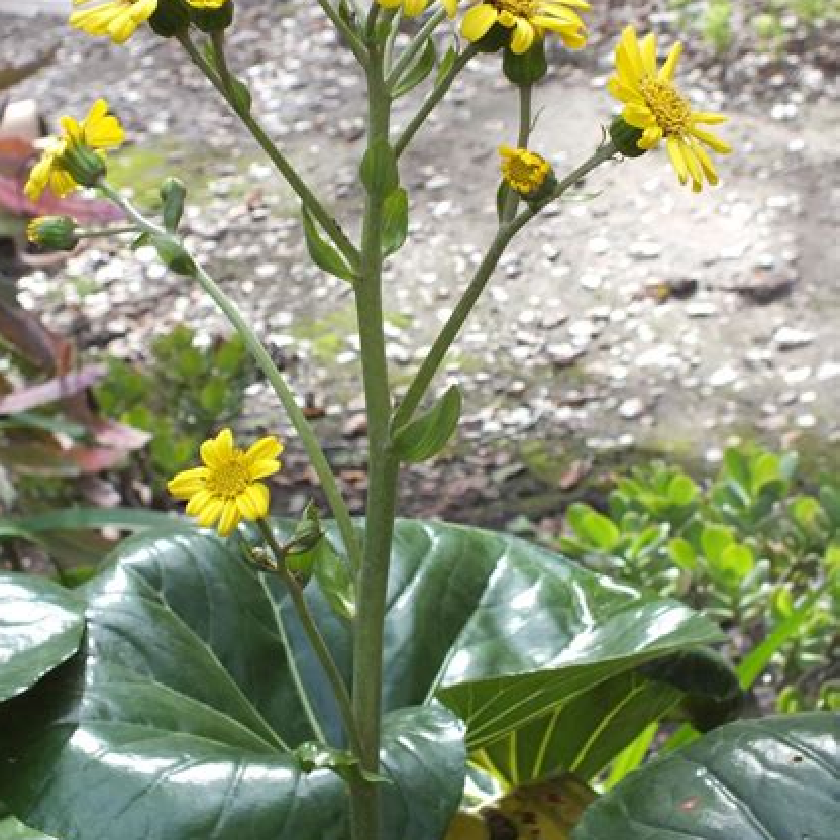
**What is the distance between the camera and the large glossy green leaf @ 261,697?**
107.8cm.

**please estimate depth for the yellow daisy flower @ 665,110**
87.4cm.

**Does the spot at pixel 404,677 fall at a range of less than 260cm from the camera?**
Yes.

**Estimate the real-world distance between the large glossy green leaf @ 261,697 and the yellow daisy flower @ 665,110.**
33.7cm.

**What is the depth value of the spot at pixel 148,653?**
104.5cm.

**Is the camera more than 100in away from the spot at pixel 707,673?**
No.

